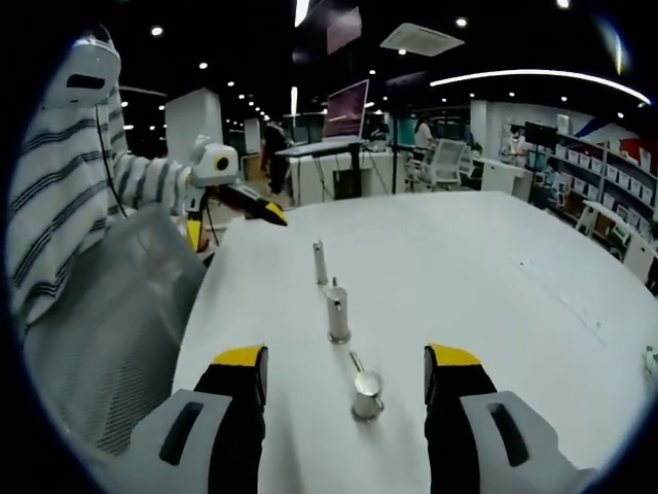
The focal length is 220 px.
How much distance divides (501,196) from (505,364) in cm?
90.8

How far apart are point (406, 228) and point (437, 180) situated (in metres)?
2.087

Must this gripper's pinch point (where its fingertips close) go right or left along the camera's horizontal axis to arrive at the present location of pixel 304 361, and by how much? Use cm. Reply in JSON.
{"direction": "left", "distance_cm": 4.0}

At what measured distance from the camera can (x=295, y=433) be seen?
0.444ft

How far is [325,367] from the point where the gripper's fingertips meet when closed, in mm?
93

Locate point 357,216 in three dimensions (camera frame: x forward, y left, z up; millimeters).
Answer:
(547, -46, 91)

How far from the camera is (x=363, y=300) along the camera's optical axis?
28.4 cm

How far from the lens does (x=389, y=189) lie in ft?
7.122

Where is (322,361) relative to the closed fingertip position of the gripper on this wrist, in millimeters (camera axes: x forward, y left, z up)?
(79, 21, -51)

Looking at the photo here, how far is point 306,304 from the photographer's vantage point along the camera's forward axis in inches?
11.11

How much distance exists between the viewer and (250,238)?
47.3 cm

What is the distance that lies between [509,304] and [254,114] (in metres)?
6.322

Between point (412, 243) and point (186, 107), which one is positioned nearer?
point (412, 243)

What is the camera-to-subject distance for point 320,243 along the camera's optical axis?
0.959 ft

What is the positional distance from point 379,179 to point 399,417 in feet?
7.166

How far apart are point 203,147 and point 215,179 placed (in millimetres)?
59

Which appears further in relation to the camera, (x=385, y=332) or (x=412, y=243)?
(x=412, y=243)

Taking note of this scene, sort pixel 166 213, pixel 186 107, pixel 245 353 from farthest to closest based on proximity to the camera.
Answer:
pixel 186 107, pixel 166 213, pixel 245 353

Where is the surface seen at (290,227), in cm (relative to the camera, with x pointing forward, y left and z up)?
(50.6, 11.6, 5.8)

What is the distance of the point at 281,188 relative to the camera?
3860mm

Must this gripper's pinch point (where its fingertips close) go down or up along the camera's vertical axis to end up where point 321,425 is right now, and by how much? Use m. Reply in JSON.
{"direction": "down", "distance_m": 0.087}

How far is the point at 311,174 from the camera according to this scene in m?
2.017

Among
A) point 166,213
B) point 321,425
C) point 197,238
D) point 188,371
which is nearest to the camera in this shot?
point 321,425

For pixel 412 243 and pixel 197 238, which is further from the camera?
pixel 412 243

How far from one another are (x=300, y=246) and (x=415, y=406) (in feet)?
1.124

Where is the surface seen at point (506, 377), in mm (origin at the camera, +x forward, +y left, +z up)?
(152, -178, -133)

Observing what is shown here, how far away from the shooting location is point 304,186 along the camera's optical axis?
208.1 cm
